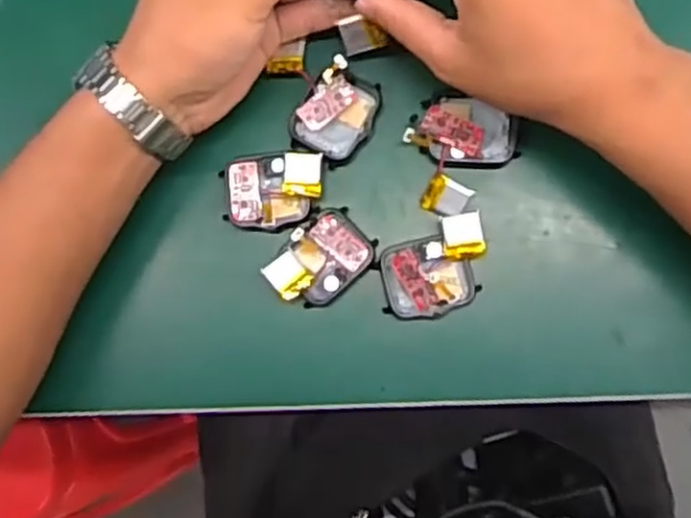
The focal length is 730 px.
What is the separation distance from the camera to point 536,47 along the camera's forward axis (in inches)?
11.40

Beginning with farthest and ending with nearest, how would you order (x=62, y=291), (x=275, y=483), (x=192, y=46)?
1. (x=275, y=483)
2. (x=62, y=291)
3. (x=192, y=46)

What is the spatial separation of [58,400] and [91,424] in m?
0.420

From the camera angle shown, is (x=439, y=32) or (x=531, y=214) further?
(x=531, y=214)

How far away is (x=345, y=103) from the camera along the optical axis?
37.3 centimetres

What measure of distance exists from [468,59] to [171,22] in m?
0.127

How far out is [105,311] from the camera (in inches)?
14.87

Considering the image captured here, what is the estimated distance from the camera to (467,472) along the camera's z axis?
0.501 m

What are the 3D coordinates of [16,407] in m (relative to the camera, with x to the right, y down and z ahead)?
(-0.163, 0.074, 0.360)

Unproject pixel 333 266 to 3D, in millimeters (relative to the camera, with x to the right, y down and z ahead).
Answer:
(-6, 4, 369)

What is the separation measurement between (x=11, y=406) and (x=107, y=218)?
0.105m

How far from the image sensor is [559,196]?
0.372 m

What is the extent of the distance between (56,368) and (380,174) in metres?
0.194

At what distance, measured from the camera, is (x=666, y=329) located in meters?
0.362

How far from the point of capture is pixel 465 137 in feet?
1.188

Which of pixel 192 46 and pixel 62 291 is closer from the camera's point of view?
pixel 192 46

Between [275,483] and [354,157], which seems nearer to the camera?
[354,157]

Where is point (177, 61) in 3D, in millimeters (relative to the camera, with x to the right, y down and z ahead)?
(-72, -84, 312)

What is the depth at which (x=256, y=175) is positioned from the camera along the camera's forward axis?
374mm

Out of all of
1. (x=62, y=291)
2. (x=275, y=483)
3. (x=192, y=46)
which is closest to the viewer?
(x=192, y=46)

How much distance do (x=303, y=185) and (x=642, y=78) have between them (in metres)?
0.159

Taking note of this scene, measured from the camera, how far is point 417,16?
1.066ft

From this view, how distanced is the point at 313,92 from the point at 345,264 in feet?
0.291
